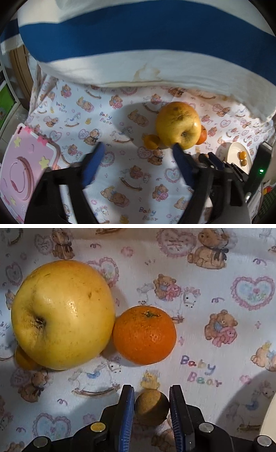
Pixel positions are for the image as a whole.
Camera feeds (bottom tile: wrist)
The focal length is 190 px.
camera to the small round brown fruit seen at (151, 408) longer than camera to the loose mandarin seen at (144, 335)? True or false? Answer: false
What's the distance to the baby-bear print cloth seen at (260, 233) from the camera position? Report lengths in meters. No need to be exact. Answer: about 0.09 m
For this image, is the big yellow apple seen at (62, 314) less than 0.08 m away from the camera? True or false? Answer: false
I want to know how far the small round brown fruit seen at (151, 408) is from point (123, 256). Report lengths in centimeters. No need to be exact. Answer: about 12 cm
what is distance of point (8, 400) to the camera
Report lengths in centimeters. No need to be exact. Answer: about 15 cm
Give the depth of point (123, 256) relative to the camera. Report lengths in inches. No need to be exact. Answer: about 6 in
